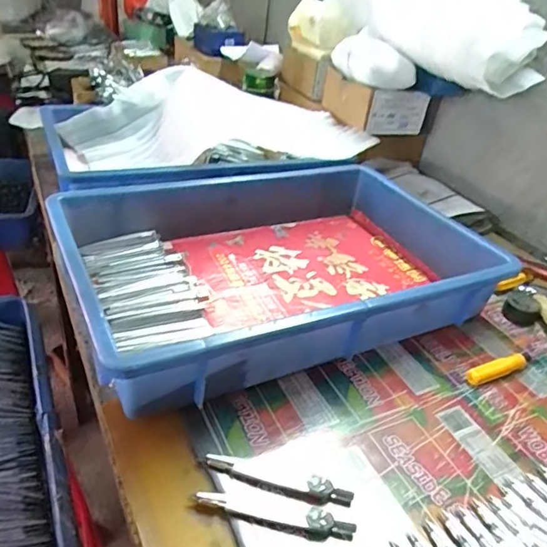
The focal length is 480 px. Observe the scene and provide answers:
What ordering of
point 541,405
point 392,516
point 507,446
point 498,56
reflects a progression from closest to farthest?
point 392,516
point 507,446
point 541,405
point 498,56

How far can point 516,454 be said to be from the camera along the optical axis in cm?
39.9

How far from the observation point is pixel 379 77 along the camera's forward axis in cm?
70.8

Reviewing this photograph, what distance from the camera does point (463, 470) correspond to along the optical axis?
382 mm

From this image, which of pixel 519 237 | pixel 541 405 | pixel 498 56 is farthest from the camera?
pixel 519 237

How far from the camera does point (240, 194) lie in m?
0.626

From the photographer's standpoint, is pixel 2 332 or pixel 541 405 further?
pixel 2 332

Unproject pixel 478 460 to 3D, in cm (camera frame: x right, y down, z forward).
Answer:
(16.6, 15.2, 39.2)

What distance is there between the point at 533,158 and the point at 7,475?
29.86 inches

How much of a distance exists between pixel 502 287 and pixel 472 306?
0.381 ft

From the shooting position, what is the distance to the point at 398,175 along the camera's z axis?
2.660 ft

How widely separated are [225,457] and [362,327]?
0.536 ft

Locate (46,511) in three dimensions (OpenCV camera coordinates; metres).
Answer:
(-0.215, 0.226, 0.459)

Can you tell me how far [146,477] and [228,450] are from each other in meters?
0.062

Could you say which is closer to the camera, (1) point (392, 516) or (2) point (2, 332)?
(1) point (392, 516)

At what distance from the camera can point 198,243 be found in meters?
0.604

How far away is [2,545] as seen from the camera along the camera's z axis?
41.2 centimetres

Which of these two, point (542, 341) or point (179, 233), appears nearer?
point (542, 341)

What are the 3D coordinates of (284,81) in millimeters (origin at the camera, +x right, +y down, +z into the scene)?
(22, -386, 969)

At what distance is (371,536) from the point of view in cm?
33.0

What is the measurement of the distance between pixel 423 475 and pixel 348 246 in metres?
0.335

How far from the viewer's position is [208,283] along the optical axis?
53.2 cm

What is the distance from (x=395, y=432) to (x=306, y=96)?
699 millimetres
